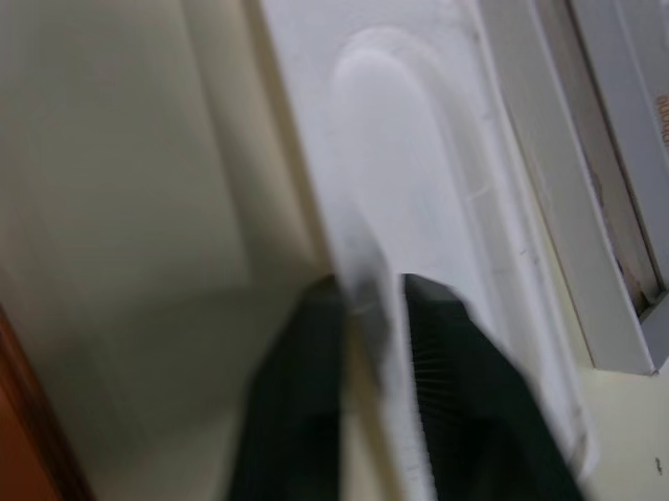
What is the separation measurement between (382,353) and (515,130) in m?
0.133

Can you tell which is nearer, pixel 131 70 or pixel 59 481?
pixel 59 481

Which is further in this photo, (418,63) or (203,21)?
(418,63)

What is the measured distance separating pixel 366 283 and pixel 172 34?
0.074 metres

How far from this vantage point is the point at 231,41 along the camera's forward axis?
0.099 meters

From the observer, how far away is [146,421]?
78 mm

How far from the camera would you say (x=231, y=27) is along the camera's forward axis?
9.9 centimetres

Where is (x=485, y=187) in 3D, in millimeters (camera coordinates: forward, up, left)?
(147, 23, -54)

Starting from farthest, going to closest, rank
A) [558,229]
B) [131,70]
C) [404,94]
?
[558,229] > [404,94] > [131,70]

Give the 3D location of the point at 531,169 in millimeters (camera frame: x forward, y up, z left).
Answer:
(183, 37, -88)

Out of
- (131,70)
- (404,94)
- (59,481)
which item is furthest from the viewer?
(404,94)

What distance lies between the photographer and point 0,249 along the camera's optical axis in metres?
0.070

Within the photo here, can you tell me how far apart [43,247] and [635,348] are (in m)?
0.216

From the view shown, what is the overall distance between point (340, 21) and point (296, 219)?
2.32 inches

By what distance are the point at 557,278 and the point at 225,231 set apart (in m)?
0.155

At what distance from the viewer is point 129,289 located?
0.264 feet

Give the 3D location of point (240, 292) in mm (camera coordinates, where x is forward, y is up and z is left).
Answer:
(92, -9, 21)

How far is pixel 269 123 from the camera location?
0.334 ft

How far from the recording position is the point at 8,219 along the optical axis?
0.234 feet

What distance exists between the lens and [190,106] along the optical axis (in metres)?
0.094

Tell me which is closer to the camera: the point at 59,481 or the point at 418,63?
the point at 59,481

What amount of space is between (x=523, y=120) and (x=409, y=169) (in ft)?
0.275

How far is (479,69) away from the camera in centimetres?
15.0
